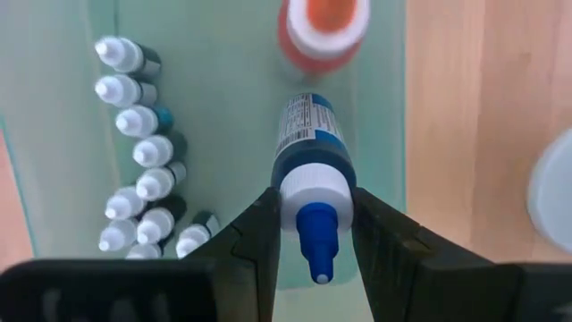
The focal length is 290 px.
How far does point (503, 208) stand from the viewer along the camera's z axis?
0.705 feet

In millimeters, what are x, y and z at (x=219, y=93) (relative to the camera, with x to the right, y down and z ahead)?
(-43, -45, 192)

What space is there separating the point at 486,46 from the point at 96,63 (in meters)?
0.26

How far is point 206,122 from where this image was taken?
195 millimetres

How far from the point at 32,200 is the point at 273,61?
0.639ft

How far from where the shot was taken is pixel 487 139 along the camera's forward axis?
20.5 centimetres

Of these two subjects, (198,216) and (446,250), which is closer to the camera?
(446,250)

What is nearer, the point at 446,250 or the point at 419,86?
the point at 446,250

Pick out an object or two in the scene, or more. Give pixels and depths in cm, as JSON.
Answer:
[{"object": "orange-capped bottle", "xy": [322, 31], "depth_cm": 9.5}, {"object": "blue food coloring bottle", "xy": [315, 148], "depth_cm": 11.0}]

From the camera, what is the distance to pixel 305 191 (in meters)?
0.10

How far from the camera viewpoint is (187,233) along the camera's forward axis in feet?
0.56

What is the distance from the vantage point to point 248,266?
0.06m

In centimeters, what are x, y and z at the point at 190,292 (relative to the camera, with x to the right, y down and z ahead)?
(-1.1, 1.6, 3.5)

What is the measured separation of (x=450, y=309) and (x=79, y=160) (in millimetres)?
227

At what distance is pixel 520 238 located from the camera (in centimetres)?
22.0

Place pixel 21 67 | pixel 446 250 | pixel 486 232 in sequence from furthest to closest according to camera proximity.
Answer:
pixel 486 232
pixel 21 67
pixel 446 250

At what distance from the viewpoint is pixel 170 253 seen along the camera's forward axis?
0.698ft

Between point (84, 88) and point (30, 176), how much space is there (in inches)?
2.91
